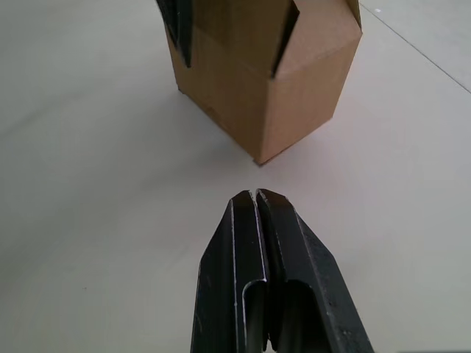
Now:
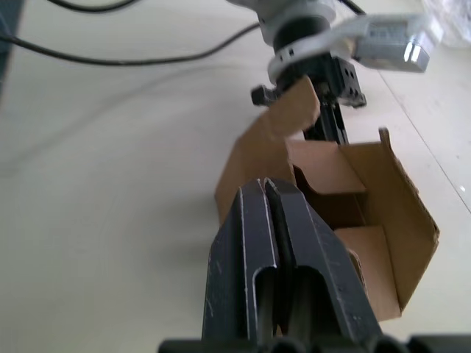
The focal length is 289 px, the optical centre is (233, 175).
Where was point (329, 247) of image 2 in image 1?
on the gripper
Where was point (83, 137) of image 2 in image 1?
[18, 64]
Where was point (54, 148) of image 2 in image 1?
out of view
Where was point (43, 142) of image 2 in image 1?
out of view
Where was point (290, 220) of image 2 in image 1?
on the gripper
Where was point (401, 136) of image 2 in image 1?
out of view
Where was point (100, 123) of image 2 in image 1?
[28, 48]
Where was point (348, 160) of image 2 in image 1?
out of view
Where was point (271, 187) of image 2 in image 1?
on the gripper
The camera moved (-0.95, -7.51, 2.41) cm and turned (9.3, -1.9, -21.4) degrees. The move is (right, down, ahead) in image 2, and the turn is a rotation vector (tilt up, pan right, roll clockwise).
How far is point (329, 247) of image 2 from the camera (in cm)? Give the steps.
In image 1: it moves with the camera, so can't triangulate
Depth by eye ~ 6.3 cm
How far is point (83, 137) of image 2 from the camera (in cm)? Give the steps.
In image 1: (18, 64)
Lens distortion: small
Corrected for the turn = (18, 64) rotated by (-9.3, 1.9, 21.4) degrees = (87, 54)
Parallax in y = 54 - 137 = -83 px
Pixels from centre = 54 - 175 = -121 px
Depth = (focal length * move down - pixels from centre * move ahead) / parallax = (289 * (-7.51) - (-121) * 2.41) / (-83) = (-2170.39 - (-291.61)) / (-83) = -1878.78 / (-83) = 22.6 cm
